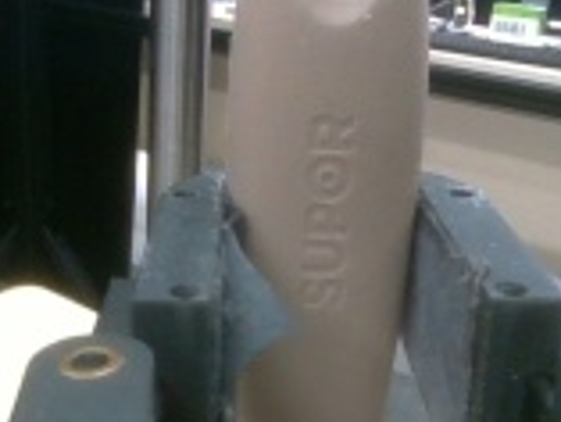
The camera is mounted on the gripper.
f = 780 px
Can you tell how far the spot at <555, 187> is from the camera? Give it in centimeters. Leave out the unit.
165.8

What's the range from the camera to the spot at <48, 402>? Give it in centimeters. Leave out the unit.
6.4

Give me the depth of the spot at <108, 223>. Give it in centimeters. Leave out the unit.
164.5

